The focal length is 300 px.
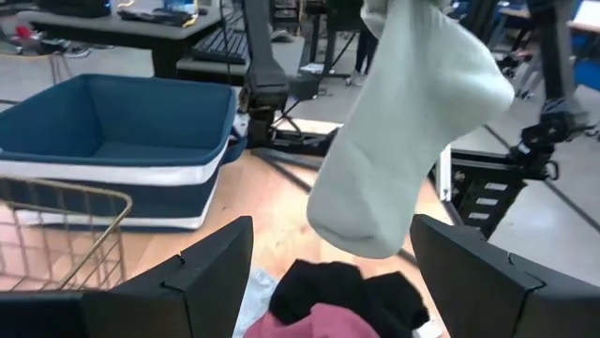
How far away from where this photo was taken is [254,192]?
52.8cm

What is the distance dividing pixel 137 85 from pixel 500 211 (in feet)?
2.71

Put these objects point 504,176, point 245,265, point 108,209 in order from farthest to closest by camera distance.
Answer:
1. point 504,176
2. point 108,209
3. point 245,265

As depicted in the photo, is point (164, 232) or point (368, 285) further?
point (164, 232)

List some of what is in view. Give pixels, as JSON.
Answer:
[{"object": "light grey sock", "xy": [403, 141]}]

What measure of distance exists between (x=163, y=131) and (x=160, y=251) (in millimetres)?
277

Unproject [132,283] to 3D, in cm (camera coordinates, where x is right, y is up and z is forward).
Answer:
(-3.5, -2.3, 6.2)

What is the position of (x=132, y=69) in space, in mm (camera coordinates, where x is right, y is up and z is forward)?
(-1826, 1098, 3240)

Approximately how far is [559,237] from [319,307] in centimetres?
231.3

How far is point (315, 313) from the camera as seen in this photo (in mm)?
242

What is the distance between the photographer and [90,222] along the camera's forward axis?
40.8 centimetres

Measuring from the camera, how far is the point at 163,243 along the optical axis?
41.5cm

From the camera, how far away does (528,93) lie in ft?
13.32

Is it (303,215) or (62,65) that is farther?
(62,65)

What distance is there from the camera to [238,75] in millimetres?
881

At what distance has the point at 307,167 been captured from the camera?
61.3 cm

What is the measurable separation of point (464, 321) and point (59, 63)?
1324 millimetres

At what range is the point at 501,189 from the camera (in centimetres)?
68.2
